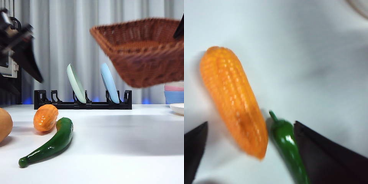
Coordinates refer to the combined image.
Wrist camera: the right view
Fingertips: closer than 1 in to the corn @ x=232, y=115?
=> no
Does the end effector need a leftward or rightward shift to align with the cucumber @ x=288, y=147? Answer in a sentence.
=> To bring the tool in line with the cucumber @ x=288, y=147, nudge it right.
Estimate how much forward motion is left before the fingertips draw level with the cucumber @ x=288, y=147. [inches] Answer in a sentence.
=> Counting only the direction the gripper points, the cucumber @ x=288, y=147 is ahead of the jaw tips by 2 in.
